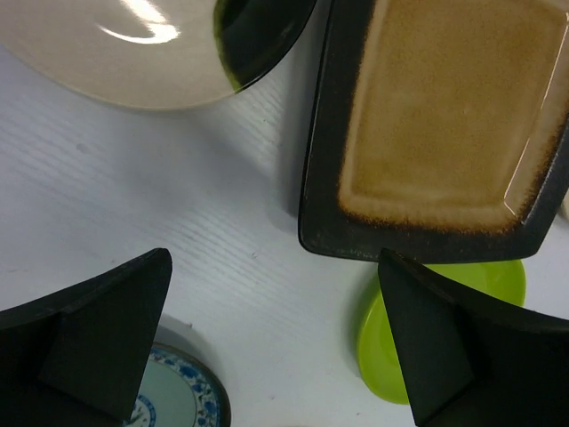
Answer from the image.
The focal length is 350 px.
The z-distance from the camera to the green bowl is 0.266 m.
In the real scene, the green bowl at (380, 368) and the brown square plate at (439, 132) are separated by 0.178 m, point to point.
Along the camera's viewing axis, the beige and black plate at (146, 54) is 0.149 m out.
